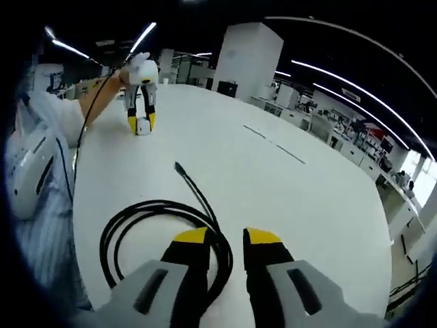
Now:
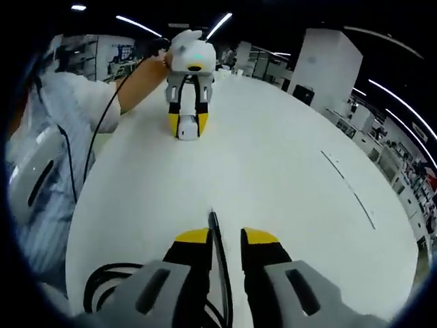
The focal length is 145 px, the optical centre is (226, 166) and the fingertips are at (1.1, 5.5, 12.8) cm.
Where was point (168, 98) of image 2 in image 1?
[127, 106]
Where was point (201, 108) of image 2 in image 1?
[150, 109]
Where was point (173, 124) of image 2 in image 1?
[132, 124]
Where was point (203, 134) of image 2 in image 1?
[153, 129]
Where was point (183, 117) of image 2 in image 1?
[139, 118]
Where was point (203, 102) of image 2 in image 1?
[151, 105]
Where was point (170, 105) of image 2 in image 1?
[128, 111]
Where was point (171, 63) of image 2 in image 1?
[128, 79]
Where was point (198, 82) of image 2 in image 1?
[146, 90]
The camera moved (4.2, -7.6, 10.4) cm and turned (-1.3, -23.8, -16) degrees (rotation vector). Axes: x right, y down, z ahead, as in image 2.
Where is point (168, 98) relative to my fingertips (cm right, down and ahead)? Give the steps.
Same point in image 1: (127, 106)
Lens distortion: too large to triangulate
Estimated depth ≈ 23.4 cm
Right of the camera ≈ -10.8 cm
Down from the camera ≈ -12.8 cm
From the fingertips = (right, down, depth) - fingertips = (-10.8, -12.8, 23.4) - (1.1, 5.5, 12.8) = (-11.9, -18.3, 10.6) cm
Is that point where the fingertips would close? no
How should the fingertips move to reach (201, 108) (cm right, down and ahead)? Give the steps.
Same point in image 1: (150, 109)
Lens distortion: too large to triangulate
Estimated depth ≈ 26.3 cm
Right of the camera ≈ -4.8 cm
Down from the camera ≈ -11.5 cm
From the fingertips = (right, down, depth) - fingertips = (-4.8, -11.5, 26.3) - (1.1, 5.5, 12.8) = (-5.9, -17.0, 13.5) cm
Is that point where the fingertips would close? no
